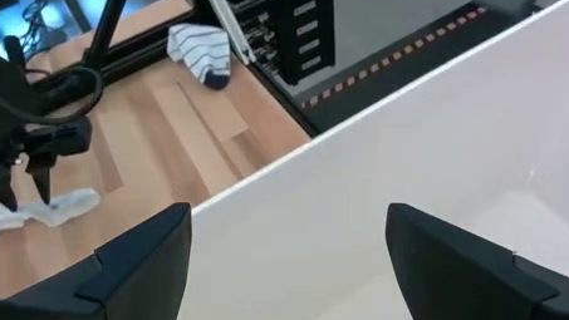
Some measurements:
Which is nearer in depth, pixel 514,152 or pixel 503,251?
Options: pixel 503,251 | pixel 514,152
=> pixel 503,251
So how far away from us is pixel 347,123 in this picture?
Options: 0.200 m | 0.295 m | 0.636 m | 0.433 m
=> 0.200 m
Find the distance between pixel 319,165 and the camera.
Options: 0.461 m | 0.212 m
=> 0.212 m
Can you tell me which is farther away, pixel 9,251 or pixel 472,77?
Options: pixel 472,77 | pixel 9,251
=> pixel 9,251
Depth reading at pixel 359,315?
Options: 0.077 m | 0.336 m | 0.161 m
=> 0.336 m
